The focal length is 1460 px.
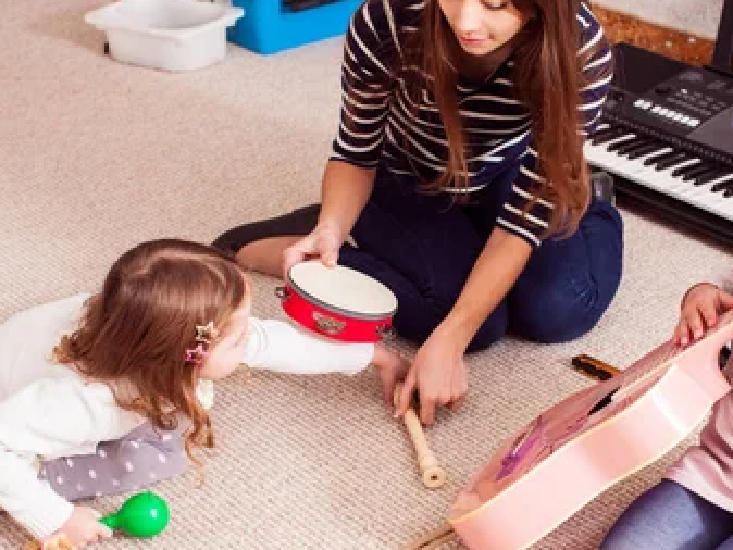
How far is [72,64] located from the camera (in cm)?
336

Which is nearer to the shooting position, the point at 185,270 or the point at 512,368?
the point at 185,270

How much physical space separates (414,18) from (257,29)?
4.52 feet

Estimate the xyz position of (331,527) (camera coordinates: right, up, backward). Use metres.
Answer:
(-0.05, -0.33, -1.88)

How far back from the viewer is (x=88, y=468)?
1906mm

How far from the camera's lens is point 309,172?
2.84 m

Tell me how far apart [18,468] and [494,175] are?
89cm

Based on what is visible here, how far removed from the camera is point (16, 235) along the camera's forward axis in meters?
2.62

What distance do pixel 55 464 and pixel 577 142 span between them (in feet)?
2.68

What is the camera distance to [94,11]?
136 inches

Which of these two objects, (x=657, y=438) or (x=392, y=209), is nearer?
(x=657, y=438)

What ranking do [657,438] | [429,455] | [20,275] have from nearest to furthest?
[657,438] < [429,455] < [20,275]

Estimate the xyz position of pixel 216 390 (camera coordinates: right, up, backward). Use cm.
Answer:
(-22, -17, -217)

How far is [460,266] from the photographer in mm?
2242

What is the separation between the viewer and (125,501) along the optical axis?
1.93 metres

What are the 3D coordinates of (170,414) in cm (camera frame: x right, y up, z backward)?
(-24, -17, -181)

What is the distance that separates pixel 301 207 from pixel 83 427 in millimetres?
941

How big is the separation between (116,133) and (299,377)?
3.31ft

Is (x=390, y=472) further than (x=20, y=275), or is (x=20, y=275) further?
(x=20, y=275)

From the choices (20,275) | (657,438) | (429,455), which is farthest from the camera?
(20,275)

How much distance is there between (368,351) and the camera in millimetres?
2060

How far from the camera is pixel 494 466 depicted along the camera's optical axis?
6.08 feet

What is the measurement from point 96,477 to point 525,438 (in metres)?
0.56
